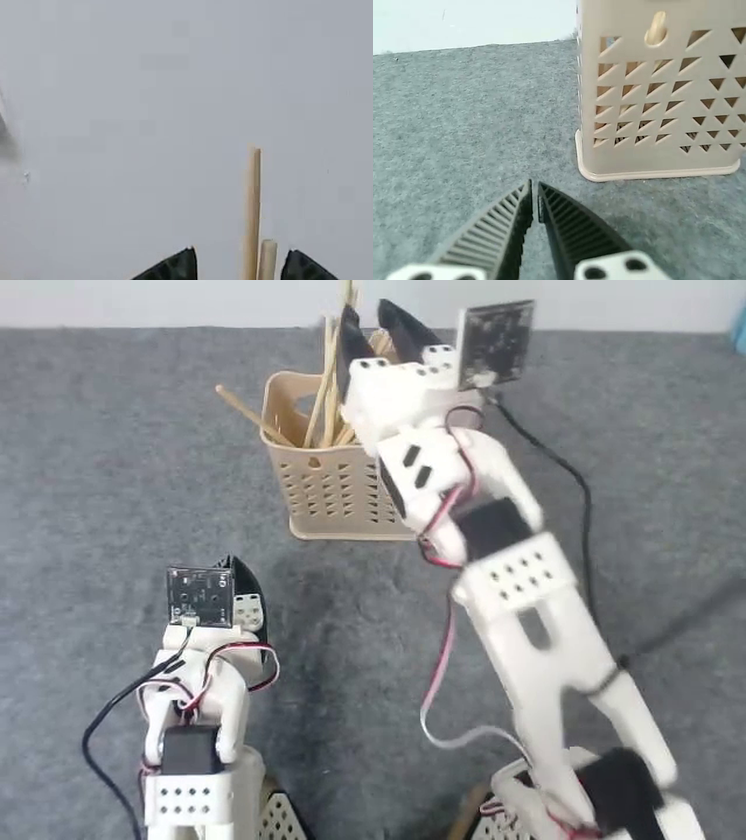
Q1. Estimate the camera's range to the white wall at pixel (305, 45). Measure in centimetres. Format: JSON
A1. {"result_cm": 35.8}

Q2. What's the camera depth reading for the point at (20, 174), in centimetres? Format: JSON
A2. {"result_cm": 61.1}

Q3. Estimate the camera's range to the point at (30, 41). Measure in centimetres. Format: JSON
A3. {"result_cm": 50.6}

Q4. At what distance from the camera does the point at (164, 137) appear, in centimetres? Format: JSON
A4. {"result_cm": 47.1}

